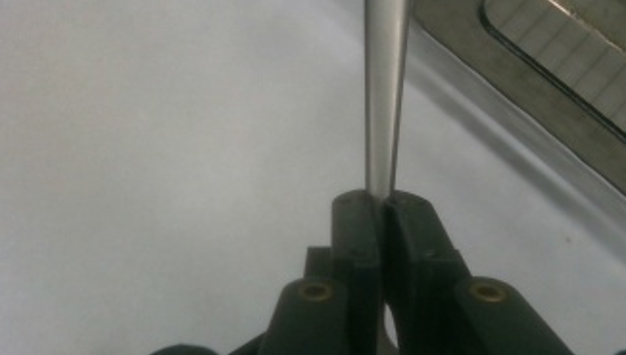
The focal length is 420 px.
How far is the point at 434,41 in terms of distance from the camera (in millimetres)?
187

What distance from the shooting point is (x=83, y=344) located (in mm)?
178

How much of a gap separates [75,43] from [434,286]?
20.4 cm

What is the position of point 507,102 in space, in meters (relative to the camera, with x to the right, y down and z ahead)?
(0.085, -0.032, 0.177)

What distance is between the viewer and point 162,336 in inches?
6.89

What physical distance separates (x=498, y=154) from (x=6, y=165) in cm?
21.7

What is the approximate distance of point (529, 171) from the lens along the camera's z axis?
17.2 centimetres

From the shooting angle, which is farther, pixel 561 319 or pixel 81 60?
pixel 81 60

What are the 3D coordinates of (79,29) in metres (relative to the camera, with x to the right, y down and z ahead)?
(-0.109, -0.069, 0.205)

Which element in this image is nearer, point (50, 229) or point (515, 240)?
point (515, 240)

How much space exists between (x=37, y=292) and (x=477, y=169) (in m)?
0.195

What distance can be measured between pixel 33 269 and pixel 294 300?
168 mm

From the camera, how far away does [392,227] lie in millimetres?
85

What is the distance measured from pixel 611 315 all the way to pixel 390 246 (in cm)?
13.3

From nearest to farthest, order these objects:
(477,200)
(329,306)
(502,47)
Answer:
(329,306)
(502,47)
(477,200)

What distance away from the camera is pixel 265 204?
181mm

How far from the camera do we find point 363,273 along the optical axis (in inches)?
2.82

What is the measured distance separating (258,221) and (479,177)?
9.6cm

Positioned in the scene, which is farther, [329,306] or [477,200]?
[477,200]

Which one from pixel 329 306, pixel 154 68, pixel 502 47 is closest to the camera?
pixel 329 306

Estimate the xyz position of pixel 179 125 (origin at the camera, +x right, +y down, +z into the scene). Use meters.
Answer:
(-0.059, -0.023, 0.192)

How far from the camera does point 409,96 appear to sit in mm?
183

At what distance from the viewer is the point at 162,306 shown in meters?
0.177
